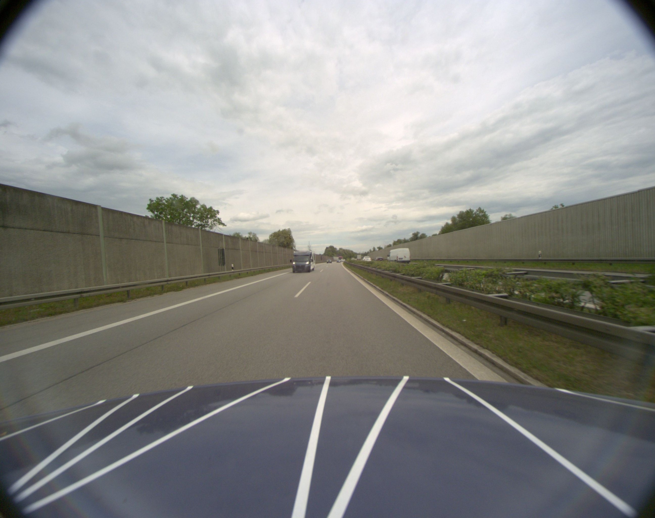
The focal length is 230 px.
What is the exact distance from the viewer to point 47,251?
8.53 metres

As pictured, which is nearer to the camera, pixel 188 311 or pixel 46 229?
pixel 188 311

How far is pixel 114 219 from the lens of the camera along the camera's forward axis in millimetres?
11208

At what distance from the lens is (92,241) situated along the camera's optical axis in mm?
10157

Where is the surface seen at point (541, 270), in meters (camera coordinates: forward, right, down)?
(16.43, 15.17, 0.60)

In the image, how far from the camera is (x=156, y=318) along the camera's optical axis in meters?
6.98

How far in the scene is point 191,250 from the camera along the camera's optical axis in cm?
1723

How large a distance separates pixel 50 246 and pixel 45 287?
153 cm

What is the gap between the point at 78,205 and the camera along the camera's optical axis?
9691mm

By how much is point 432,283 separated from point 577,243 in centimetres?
1636

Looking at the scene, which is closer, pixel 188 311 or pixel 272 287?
pixel 188 311

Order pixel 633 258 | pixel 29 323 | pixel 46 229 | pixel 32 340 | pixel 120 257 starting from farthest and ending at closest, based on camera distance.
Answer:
pixel 633 258
pixel 120 257
pixel 46 229
pixel 29 323
pixel 32 340

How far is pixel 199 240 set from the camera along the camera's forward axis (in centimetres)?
1833

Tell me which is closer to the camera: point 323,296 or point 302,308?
point 302,308

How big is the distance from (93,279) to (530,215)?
30.1 metres

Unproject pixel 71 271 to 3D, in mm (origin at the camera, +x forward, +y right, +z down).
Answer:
(9304, -10410, 413)

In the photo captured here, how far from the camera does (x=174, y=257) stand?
1539 cm

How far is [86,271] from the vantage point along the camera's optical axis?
9.87m

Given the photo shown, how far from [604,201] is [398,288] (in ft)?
52.2

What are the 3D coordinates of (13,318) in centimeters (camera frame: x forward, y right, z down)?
(682, -935, 169)

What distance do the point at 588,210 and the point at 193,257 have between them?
28014 mm

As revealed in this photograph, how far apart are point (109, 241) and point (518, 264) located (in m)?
27.7

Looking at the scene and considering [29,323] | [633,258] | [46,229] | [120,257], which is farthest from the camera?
[633,258]
